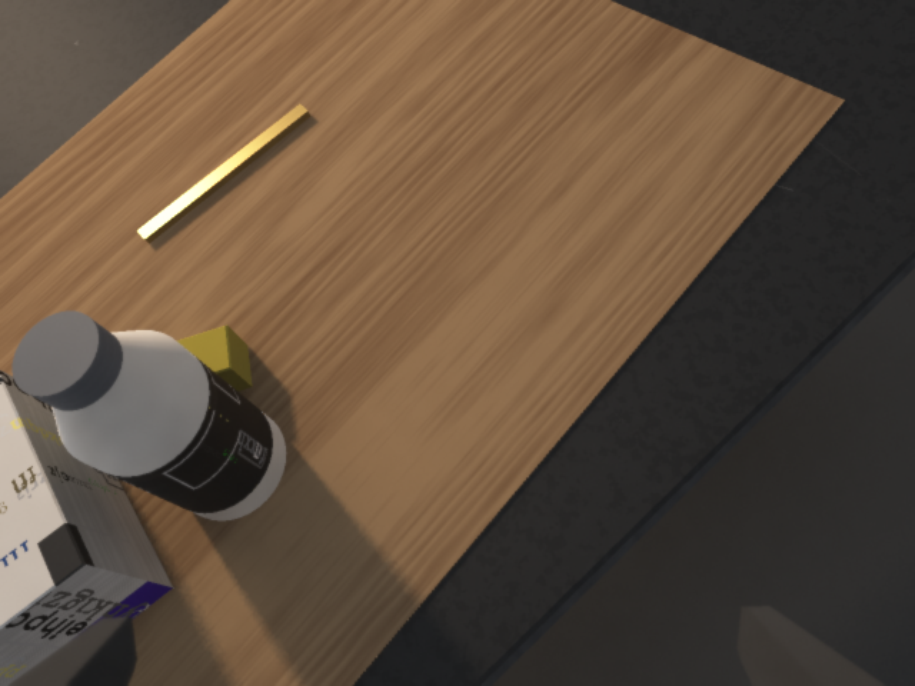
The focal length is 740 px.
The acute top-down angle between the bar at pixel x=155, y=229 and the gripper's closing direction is 40 deg.
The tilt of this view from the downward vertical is 28 deg.
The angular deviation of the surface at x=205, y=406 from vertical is 0 deg.
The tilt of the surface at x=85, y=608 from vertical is 0 deg.
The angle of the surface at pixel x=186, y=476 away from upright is 0 deg.
